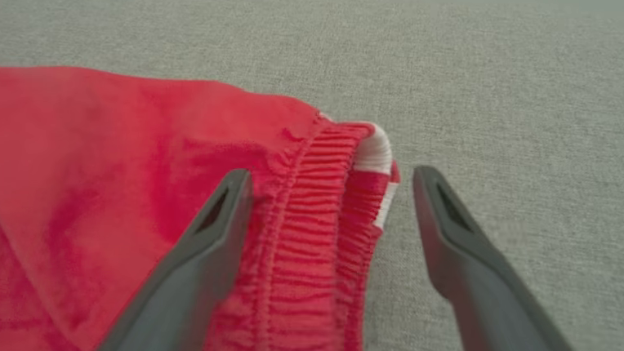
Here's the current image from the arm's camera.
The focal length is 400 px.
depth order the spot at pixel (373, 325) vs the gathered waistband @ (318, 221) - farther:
The spot at pixel (373, 325)
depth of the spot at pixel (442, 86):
217 mm
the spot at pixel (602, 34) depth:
261 mm
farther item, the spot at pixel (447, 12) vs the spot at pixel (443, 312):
The spot at pixel (447, 12)
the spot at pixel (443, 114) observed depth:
202 mm
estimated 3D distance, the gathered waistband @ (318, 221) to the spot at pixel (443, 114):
128 mm
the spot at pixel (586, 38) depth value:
255 mm
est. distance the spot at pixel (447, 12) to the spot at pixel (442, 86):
96 mm
